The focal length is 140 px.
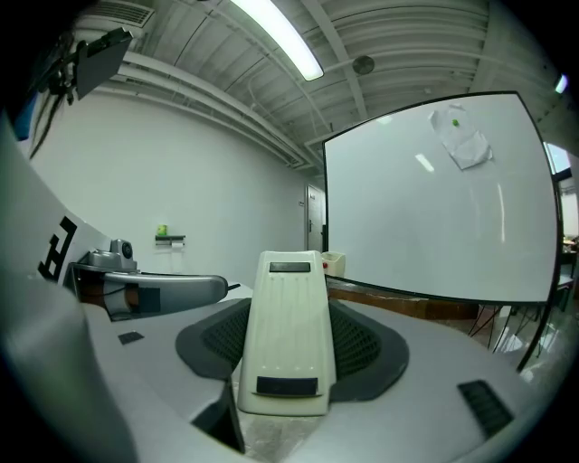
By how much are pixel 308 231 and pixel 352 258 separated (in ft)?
9.184

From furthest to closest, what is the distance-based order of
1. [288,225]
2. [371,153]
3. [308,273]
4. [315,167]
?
[315,167]
[288,225]
[371,153]
[308,273]

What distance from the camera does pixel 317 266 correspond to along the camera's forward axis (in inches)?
3.86

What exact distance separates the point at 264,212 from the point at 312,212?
5.868 ft

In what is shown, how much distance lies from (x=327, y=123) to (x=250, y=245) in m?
2.335

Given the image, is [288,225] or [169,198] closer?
[169,198]

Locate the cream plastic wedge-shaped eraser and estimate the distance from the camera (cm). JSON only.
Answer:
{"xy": [284, 325], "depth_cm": 7.1}

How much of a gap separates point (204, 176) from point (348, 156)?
1.610 m

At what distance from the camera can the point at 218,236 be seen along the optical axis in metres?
1.623

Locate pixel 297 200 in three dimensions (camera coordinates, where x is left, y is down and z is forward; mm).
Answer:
(-152, -705, 3087)

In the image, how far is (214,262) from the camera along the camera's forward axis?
156.9cm

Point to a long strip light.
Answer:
(280, 35)

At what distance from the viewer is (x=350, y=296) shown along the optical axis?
1.812 metres

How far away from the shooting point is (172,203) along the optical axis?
1.178 meters

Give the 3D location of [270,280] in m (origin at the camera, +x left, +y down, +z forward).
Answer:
(0.014, 0.034, 0.090)

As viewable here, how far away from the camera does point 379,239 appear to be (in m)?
0.614

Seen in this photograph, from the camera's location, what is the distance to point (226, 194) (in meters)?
1.720

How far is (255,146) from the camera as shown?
2.104 metres

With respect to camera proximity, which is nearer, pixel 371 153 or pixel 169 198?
pixel 371 153
